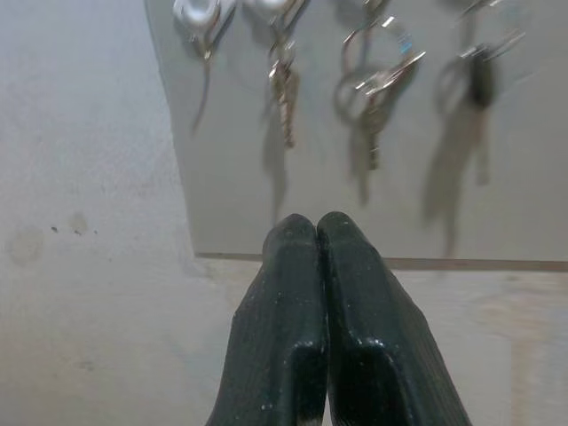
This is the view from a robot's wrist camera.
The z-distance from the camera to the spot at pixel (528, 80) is 21 cm.
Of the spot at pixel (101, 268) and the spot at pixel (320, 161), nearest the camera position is the spot at pixel (320, 161).
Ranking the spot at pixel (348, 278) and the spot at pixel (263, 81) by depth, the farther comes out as the spot at pixel (263, 81).
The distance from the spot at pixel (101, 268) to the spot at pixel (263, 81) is 28 cm.
